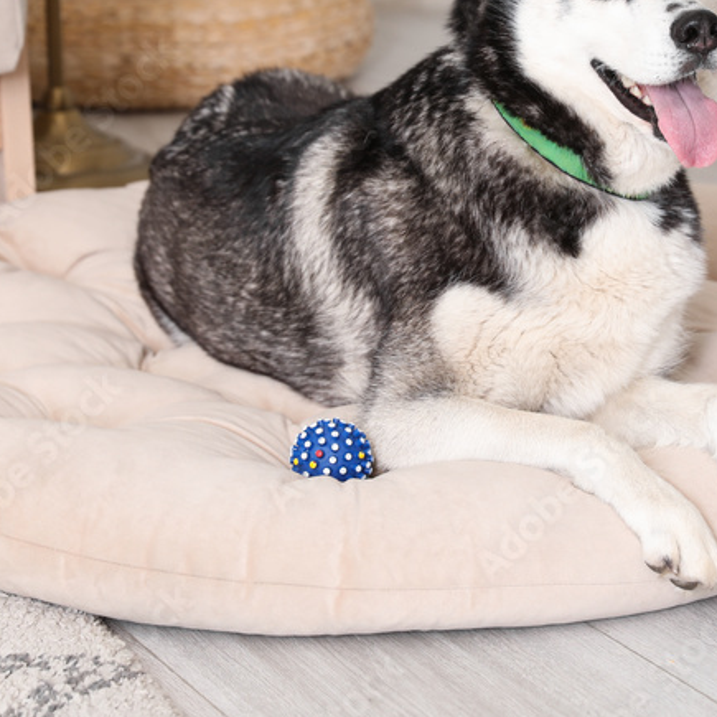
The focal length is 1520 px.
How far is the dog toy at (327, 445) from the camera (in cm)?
180.2
